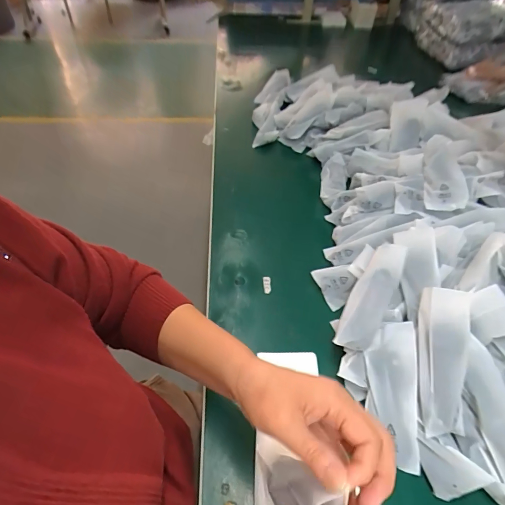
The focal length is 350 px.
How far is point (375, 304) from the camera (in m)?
0.43
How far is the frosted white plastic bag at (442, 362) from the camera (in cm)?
38.0
